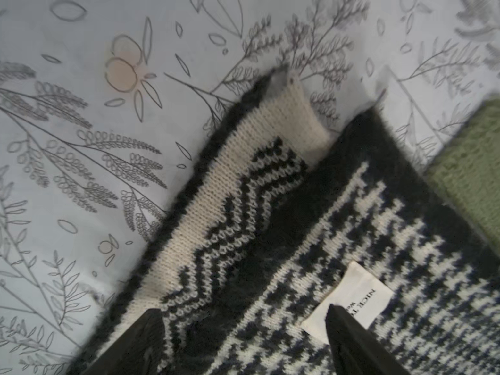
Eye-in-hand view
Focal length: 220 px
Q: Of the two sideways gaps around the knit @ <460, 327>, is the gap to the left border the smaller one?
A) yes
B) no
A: B
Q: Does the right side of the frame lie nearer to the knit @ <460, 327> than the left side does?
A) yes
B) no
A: A
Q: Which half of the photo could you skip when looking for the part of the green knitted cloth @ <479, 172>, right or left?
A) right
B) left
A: B
